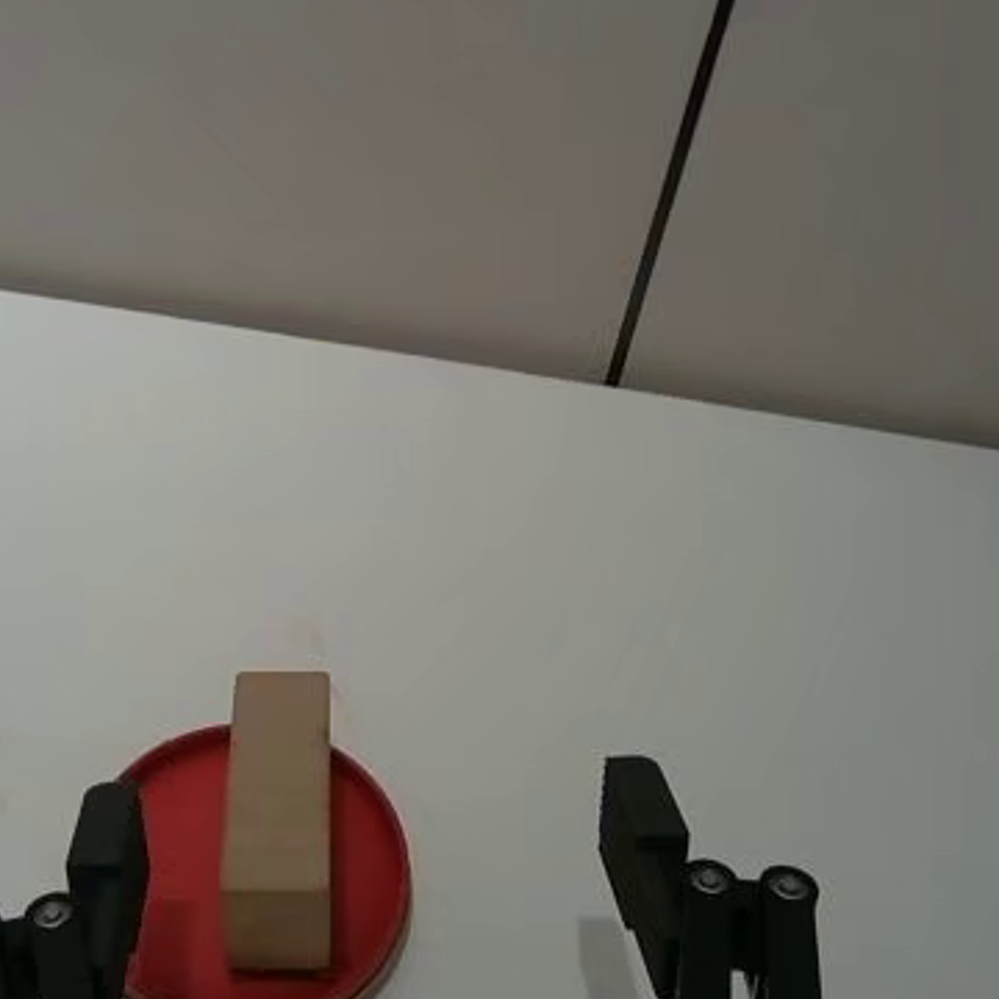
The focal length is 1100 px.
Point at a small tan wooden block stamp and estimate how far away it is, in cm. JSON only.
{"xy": [278, 811], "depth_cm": 18.7}
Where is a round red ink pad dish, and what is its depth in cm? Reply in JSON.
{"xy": [370, 897], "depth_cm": 20.4}
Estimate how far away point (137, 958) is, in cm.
19.3
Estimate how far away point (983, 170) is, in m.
0.278
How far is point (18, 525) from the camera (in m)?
0.275
